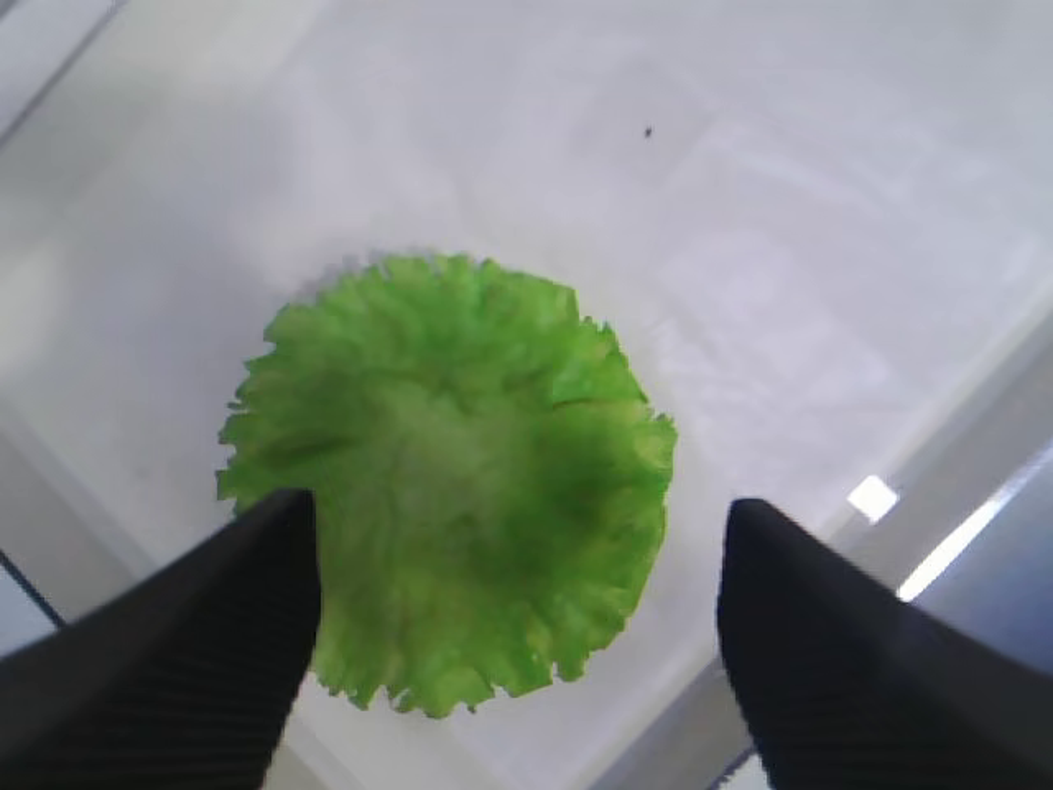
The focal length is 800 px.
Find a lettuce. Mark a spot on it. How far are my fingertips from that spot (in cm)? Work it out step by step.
Where the fingertips would meet: at (528, 535), depth ~ 12.2 cm
Lettuce: at (481, 448), depth ~ 20.1 cm
Forward = object depth - fingertip depth = 20.1 - 12.2 = 7.9 cm
Right of the fingertips ~ -1.2 cm
Down from the fingertips ~ -0.5 cm
Total distance = sqrt(forward**2 + right**2 + down**2) = sqrt(7.9**2 + (-1.2)**2 + (-0.5)**2) = 8.0 cm
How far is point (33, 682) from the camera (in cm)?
6.8
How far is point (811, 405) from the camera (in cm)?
21.4
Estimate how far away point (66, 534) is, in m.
0.237
